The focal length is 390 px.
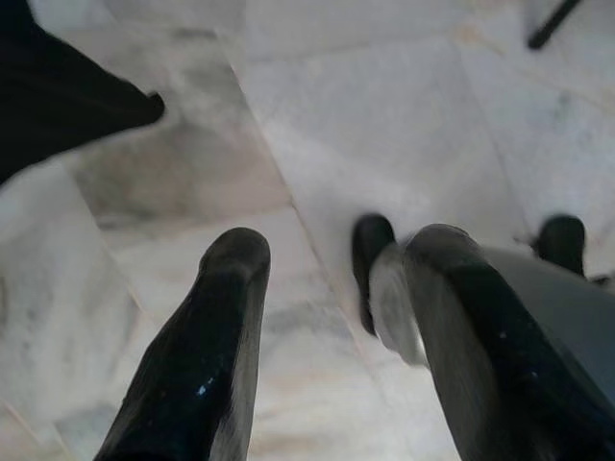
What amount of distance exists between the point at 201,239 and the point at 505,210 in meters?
0.485

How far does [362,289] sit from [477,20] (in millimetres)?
443

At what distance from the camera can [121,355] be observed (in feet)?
2.118

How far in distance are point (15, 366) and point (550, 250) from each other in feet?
2.975

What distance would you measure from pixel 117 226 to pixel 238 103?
10.88 inches

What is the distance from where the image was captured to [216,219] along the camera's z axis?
2.006ft

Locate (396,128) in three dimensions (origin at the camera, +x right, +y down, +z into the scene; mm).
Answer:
(135, -162, 594)

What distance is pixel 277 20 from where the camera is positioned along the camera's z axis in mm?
581

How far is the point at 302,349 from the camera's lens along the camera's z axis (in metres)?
0.620

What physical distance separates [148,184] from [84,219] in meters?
0.124

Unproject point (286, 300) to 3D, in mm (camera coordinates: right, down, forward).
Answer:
(-34, 105, 615)

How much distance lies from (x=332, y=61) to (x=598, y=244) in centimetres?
50.7

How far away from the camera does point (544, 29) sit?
0.566 metres

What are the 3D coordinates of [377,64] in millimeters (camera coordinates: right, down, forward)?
(103, -254, 579)

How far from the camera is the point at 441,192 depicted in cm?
61.3

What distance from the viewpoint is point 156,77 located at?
1.968 feet

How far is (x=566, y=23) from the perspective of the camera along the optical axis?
1.897ft

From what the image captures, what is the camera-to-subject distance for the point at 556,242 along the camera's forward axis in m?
0.600
